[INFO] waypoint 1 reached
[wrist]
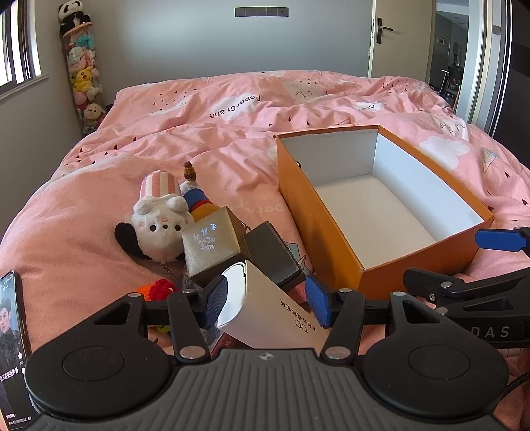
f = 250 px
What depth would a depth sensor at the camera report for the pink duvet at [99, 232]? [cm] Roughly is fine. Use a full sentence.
The distance from the camera to the pink duvet at [99, 232] is 23 cm.
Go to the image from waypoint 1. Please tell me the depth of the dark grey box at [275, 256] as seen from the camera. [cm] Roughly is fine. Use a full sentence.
The distance from the camera to the dark grey box at [275, 256] is 25 cm.
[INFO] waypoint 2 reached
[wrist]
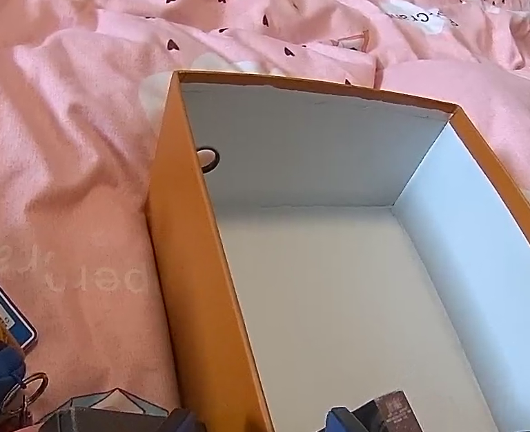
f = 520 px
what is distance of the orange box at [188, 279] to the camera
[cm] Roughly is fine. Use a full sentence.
The distance from the camera to the orange box at [188, 279] is 24 cm.
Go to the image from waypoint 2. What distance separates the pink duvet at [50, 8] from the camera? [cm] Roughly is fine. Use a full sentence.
The camera sees the pink duvet at [50, 8] at a depth of 41 cm.
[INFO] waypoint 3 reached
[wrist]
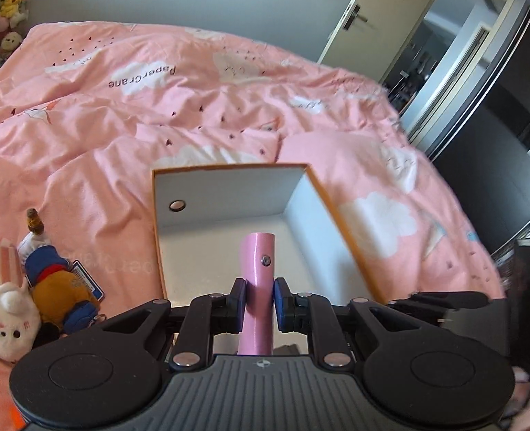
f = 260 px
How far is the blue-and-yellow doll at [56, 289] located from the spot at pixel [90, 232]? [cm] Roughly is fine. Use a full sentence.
Going straight from the blue-and-yellow doll at [56, 289] to the spot at pixel [90, 232] covers 10 cm.
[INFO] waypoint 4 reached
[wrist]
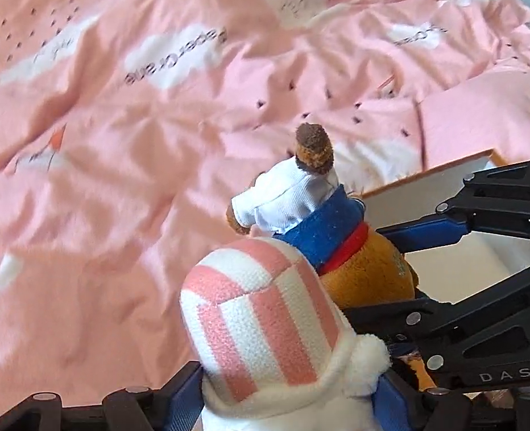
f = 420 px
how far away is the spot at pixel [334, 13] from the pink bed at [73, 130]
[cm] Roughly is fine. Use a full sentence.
The pink bed at [73, 130] and the spot at pixel [334, 13] sit about 61 cm from each other.
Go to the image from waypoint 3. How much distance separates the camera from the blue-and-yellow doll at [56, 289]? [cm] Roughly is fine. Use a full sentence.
Looking through the camera, the blue-and-yellow doll at [56, 289] is about 18 cm away.
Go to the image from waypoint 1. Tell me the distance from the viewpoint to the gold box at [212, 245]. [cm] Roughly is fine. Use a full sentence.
Seen from the camera, the gold box at [212, 245] lies at a depth of 22 cm.
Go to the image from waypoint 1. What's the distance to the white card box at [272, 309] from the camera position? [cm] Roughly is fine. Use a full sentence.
The estimated depth of the white card box at [272, 309] from the camera is 20 cm.
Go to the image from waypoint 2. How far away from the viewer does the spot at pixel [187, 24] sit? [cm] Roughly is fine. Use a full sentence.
The distance from the camera to the spot at pixel [187, 24] is 50 cm.
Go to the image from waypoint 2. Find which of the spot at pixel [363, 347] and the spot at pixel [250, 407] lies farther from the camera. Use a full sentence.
Of the spot at pixel [363, 347] and the spot at pixel [250, 407], the more distant from the viewpoint is the spot at pixel [363, 347].
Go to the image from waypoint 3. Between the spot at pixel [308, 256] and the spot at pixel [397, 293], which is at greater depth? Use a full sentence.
Seen from the camera, of the spot at pixel [308, 256] and the spot at pixel [397, 293] the further one is the spot at pixel [308, 256].
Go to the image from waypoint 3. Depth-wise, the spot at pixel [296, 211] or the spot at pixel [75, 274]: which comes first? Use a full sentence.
Out of the spot at pixel [296, 211] and the spot at pixel [75, 274], closest to the camera is the spot at pixel [75, 274].
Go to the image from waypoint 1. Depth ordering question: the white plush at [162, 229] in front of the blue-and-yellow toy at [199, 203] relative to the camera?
Yes.
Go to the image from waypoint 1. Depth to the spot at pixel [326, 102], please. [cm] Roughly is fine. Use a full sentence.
In camera coordinates, the spot at pixel [326, 102] has a depth of 86 cm.
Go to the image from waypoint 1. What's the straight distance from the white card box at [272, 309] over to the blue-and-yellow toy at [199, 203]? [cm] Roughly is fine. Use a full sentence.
The 3D distance between the white card box at [272, 309] and the blue-and-yellow toy at [199, 203] comes to 20 cm.
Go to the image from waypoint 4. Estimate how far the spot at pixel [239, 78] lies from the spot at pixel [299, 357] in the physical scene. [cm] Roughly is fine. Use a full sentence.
In the real scene, the spot at pixel [299, 357] and the spot at pixel [239, 78] are separated by 55 cm, point to point.
